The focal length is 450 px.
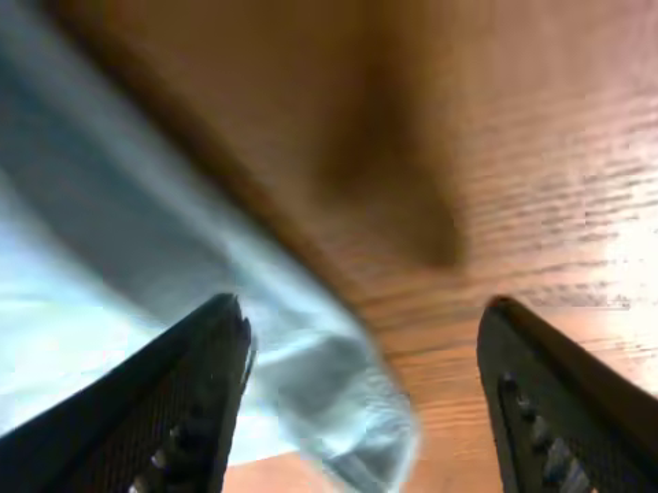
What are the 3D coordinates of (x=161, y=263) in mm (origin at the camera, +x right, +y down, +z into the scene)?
(-47, 5, 128)

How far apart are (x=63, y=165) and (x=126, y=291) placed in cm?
4.0

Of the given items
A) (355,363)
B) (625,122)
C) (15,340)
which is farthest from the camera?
(15,340)

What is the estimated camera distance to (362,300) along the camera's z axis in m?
0.118

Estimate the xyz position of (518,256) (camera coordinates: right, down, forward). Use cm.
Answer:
(4.5, 0.2, 10.1)

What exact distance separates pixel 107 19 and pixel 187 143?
1.16 inches

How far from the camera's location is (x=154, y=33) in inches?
3.82

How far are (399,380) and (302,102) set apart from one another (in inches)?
3.22

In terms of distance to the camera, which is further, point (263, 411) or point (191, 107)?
point (263, 411)

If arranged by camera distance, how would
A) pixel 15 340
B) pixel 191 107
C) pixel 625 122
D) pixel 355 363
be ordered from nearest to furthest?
1. pixel 625 122
2. pixel 191 107
3. pixel 355 363
4. pixel 15 340

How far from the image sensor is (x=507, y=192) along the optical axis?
0.310 feet

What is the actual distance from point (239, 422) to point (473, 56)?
13.3 cm

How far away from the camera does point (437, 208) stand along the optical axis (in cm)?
10.0

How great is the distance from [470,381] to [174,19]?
116 millimetres

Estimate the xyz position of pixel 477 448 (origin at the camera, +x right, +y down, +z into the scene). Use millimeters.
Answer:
(47, 63, 136)

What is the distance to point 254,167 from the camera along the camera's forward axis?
107 mm

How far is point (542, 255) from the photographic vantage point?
0.100 metres

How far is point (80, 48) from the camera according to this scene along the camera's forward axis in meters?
0.103

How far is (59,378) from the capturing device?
0.548ft

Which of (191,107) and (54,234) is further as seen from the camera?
(54,234)

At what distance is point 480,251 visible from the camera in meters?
0.103

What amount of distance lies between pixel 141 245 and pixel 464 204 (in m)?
0.087

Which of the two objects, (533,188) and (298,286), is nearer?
(533,188)
